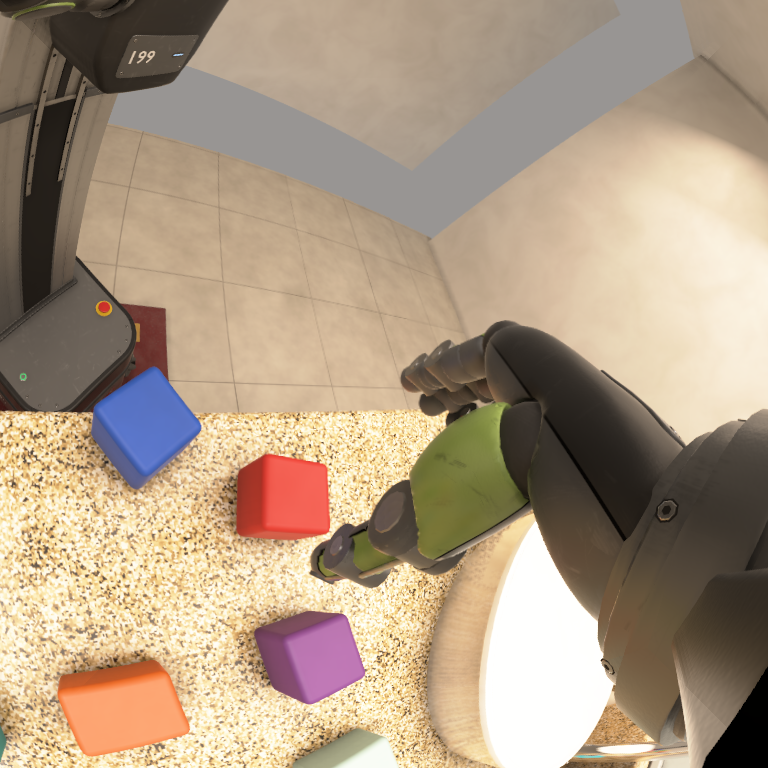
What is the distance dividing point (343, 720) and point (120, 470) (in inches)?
11.52

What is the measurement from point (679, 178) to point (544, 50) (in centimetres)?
186.3

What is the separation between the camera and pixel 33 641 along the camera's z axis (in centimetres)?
14.3

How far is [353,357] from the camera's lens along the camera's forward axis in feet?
5.95

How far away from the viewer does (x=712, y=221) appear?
1.49 meters

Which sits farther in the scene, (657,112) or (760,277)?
(657,112)

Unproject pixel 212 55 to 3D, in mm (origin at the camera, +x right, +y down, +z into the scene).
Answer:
(-1195, -2288, 1847)

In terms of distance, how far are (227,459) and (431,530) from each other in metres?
0.27

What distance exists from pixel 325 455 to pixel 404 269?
2281mm

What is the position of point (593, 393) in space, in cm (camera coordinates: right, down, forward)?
(4.6, 0.2, 7.7)

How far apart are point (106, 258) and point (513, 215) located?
94.68 inches

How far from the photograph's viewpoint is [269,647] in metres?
0.24

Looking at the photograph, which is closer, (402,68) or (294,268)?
(294,268)

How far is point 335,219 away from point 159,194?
3.585 ft

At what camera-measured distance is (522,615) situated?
0.36 metres

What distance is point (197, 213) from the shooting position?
1.49 m

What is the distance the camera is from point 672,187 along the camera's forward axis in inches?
64.44

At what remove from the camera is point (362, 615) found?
0.33 metres

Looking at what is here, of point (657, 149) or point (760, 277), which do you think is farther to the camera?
point (657, 149)

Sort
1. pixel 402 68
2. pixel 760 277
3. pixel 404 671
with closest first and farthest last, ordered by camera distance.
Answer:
1. pixel 404 671
2. pixel 760 277
3. pixel 402 68

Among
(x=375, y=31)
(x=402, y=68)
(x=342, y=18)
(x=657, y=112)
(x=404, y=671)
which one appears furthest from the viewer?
(x=402, y=68)

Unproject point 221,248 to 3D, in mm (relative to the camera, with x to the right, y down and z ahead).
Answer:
(-702, -585, 1517)

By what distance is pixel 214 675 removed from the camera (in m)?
0.22
